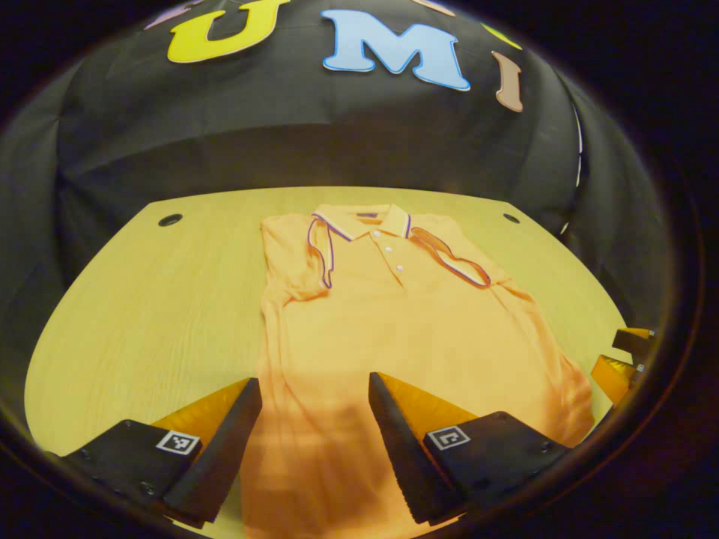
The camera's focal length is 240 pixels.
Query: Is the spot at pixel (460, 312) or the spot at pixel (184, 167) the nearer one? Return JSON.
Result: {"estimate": "spot at pixel (460, 312)"}
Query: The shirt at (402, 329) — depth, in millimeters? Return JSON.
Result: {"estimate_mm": 244}
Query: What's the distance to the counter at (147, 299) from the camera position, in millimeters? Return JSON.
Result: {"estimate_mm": 217}
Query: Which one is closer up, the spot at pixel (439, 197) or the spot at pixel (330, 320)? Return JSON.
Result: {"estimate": "spot at pixel (330, 320)"}
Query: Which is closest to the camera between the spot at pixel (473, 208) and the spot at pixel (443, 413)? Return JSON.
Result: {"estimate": "spot at pixel (443, 413)"}
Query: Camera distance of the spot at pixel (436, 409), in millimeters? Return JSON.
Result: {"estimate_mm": 96}
